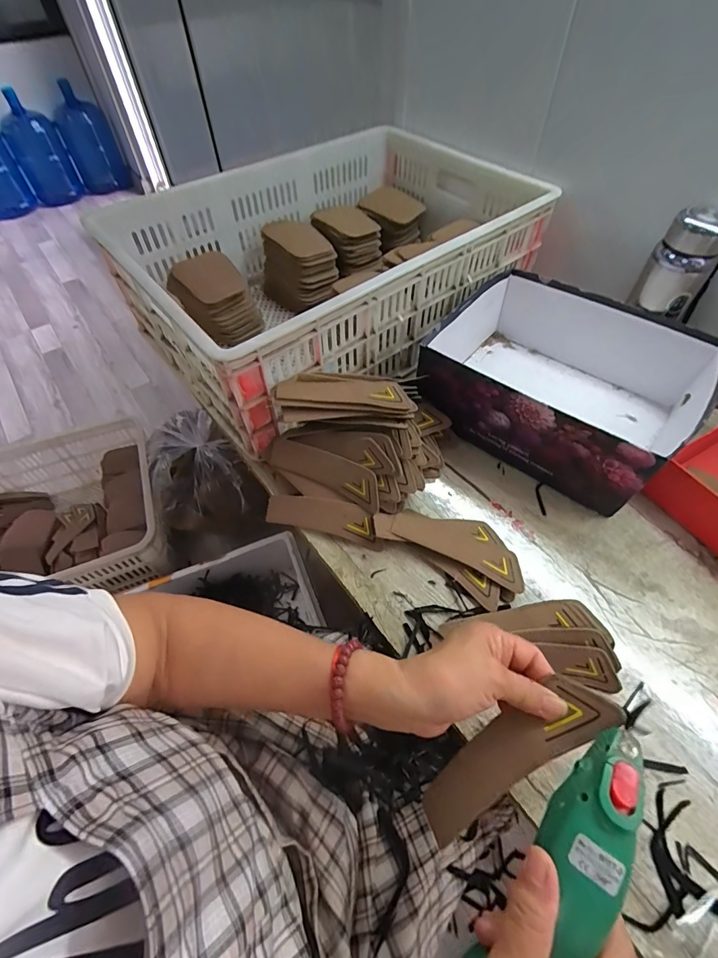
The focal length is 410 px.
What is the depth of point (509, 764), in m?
0.28
